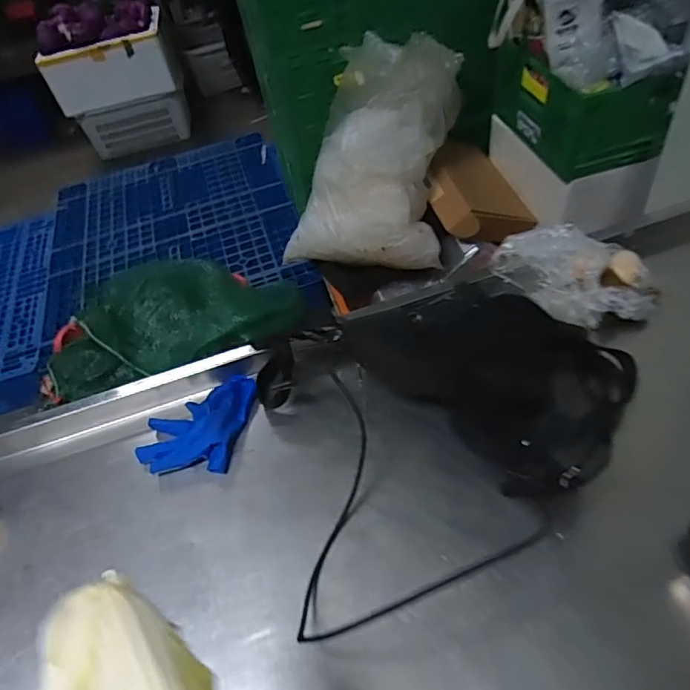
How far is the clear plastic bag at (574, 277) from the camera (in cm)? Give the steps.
Endpoints: (501, 243), (651, 311)
Real size ≈ 22.7 cm
Size in pixels = √((651 − 501)² + (311 − 243)²) = 165 px
Focal length ≈ 540 px
Depth = focal length × real size / size in pixels = 540 × 22.7 / 165 = 74.3 cm
